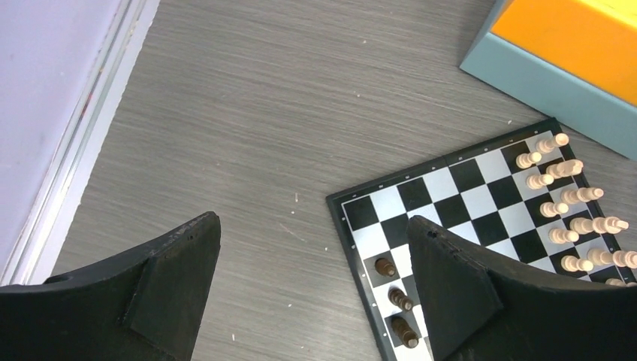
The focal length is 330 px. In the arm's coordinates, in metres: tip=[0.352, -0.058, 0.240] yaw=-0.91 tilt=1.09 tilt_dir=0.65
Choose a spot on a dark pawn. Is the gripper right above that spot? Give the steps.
Dark pawn: at (403, 331)
Where the gripper would land: (311, 241)
Offset right in the image ≈ 0.089 m
Offset up in the image ≈ -0.087 m
Image right, in the arm's axes = (cos(yaw), sin(yaw)) = (cos(-0.91), sin(-0.91)) = (0.614, -0.790)
Image up, in the arm's axes = (-sin(yaw), cos(yaw)) = (0.790, 0.614)
Move = offset right * image right + offset up * image up = 0.089 * (0.614, -0.790) + (-0.087) * (0.790, 0.614) = (-0.014, -0.124) m
New position = tip + move = (0.352, -0.058) + (-0.014, -0.124) = (0.338, -0.182) m
Length of the move = sqrt((-0.014)^2 + (-0.124)^2) = 0.125 m
Lined up (within 0.02 m)? 0.125 >= 0.02, so no
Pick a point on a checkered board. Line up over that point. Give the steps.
Checkered board: at (465, 189)
Where the gripper would land: (311, 241)
Offset right in the image ≈ 0.170 m
Offset up in the image ≈ 0.055 m
Image right, in the arm's axes = (cos(yaw), sin(yaw)) = (cos(-0.91), sin(-0.91)) = (0.614, -0.790)
Image up, in the arm's axes = (-sin(yaw), cos(yaw)) = (0.790, 0.614)
Move = offset right * image right + offset up * image up = 0.170 * (0.614, -0.790) + 0.055 * (0.790, 0.614) = (0.148, -0.101) m
New position = tip + move = (0.352, -0.058) + (0.148, -0.101) = (0.500, -0.159) m
Length of the move = sqrt(0.148^2 + (-0.101)^2) = 0.179 m
Lined up already (within 0.02 m)? 0.179 >= 0.02, so no
